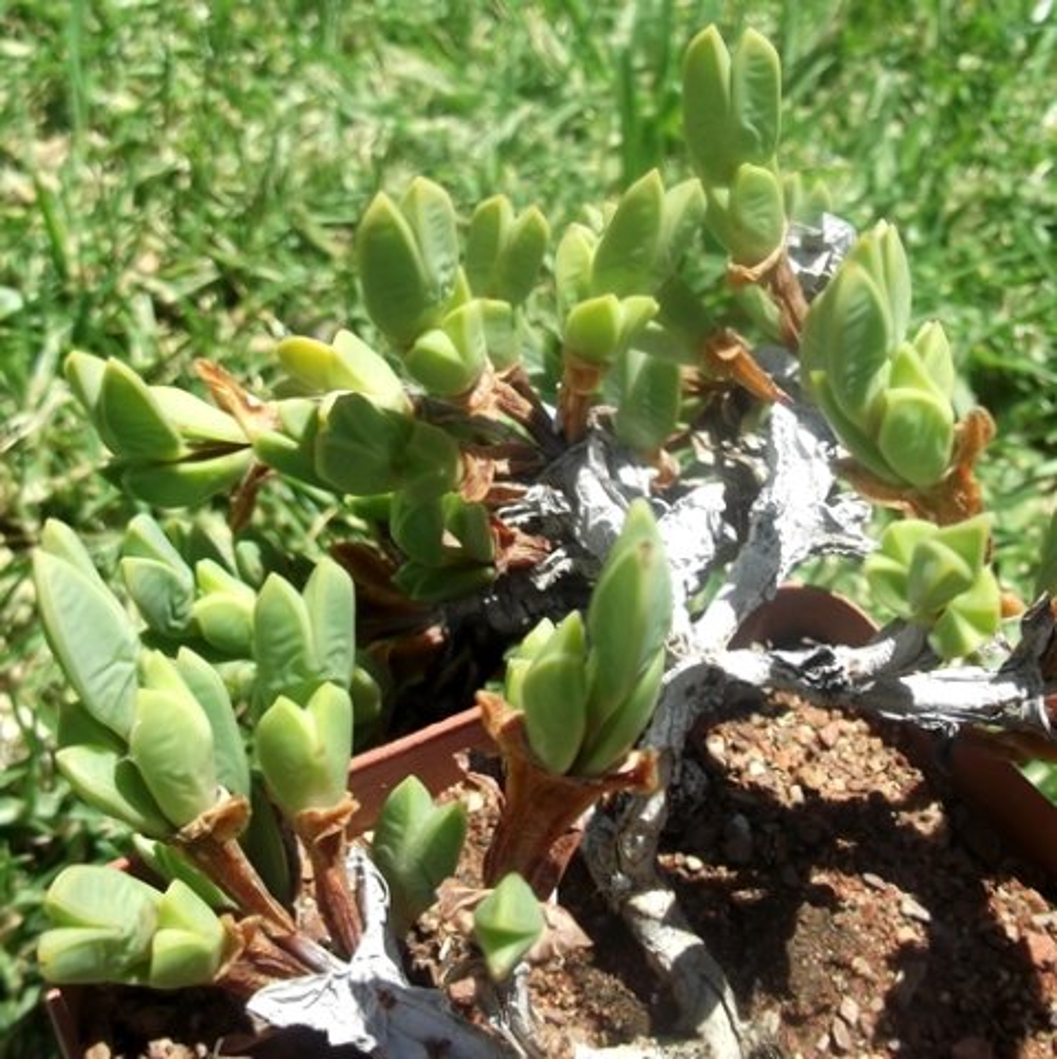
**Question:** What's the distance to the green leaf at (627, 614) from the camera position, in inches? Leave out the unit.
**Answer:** 12.7

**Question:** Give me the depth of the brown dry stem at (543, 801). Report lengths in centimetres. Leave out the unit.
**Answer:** 35.8

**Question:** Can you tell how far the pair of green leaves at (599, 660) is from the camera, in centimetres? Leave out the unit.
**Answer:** 32.9

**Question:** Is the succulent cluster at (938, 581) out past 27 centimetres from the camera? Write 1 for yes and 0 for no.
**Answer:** 1

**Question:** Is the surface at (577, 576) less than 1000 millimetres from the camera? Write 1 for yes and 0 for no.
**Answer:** 1

